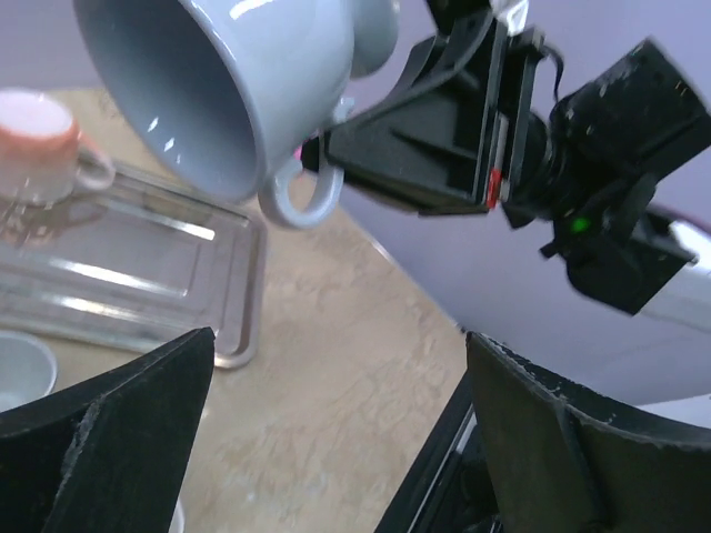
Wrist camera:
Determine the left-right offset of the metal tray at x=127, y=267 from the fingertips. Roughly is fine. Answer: Left: 0.26m.
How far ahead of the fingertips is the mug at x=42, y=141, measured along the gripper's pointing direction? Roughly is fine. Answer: Roughly 0.31m.
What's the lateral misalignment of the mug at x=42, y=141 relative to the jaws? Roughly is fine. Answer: Left: 0.31m.
